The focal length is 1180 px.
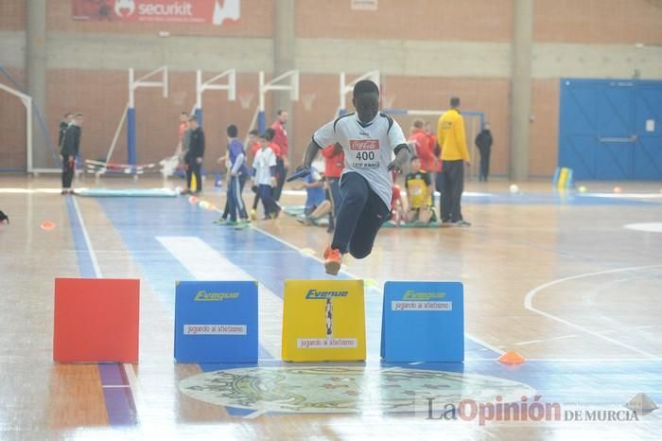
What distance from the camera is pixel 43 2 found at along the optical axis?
134 feet

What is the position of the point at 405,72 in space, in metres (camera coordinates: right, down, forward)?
(2.76, -5.51, 43.75)

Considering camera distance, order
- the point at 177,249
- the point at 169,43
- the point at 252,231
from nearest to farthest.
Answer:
the point at 177,249, the point at 252,231, the point at 169,43

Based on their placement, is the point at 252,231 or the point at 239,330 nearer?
the point at 239,330

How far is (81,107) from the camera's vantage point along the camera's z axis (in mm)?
41281

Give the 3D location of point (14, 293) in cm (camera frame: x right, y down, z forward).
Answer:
(-337, 78, 1253)

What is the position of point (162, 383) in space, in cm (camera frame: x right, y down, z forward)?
(-118, 114, 823)

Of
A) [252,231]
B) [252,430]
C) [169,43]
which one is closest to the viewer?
[252,430]

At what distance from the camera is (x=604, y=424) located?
285 inches

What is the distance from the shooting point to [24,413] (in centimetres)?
723

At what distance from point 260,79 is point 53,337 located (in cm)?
2824

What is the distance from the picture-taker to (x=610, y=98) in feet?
149

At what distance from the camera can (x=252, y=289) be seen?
356 inches

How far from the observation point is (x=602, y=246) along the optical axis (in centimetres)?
1925

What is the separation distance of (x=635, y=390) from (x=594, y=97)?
38330 mm

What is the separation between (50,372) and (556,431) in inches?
146

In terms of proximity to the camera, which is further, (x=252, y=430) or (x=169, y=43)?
(x=169, y=43)

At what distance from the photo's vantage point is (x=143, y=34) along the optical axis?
41656 mm

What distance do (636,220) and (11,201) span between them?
14.1 metres

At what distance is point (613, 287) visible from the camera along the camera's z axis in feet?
46.3

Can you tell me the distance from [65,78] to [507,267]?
2820cm

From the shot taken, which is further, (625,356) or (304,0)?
(304,0)

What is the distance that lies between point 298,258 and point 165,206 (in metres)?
10.7
